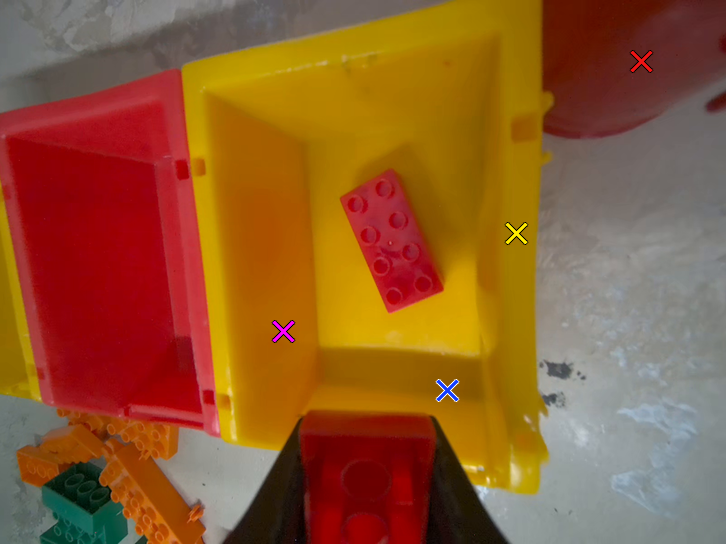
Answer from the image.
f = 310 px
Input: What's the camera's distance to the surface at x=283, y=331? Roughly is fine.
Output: 0.16 metres.
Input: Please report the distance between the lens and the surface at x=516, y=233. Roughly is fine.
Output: 0.09 metres.
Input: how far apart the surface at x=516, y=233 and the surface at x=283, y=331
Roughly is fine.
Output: 0.12 metres.
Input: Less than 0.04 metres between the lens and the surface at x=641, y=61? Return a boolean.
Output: False
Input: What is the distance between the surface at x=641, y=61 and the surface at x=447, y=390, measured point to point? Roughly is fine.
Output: 0.15 metres.
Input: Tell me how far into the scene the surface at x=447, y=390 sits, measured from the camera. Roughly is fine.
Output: 0.18 metres.
